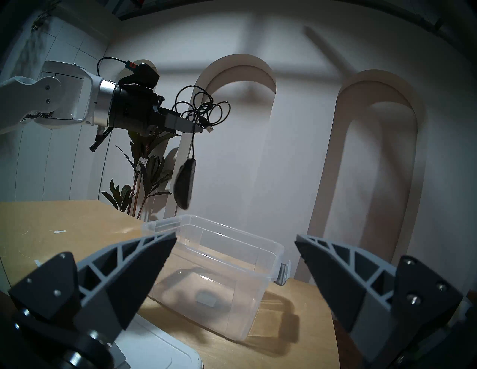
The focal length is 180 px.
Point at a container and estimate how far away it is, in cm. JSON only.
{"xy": [219, 269], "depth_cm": 29.1}
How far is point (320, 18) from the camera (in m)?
1.39
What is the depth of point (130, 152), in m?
2.14
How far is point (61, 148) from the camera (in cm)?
199.0
